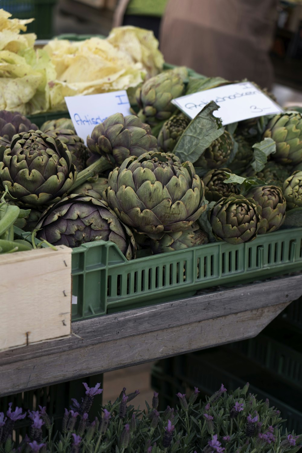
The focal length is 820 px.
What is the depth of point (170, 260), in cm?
89.0
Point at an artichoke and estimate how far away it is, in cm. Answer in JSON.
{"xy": [156, 194], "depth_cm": 86.9}
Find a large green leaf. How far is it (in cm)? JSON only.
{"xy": [199, 134], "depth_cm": 99.8}
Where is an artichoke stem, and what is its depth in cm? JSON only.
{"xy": [91, 172], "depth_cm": 96.2}
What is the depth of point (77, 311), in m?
0.85
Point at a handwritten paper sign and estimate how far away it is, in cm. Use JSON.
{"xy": [230, 103], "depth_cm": 107.0}
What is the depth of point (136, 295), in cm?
87.6
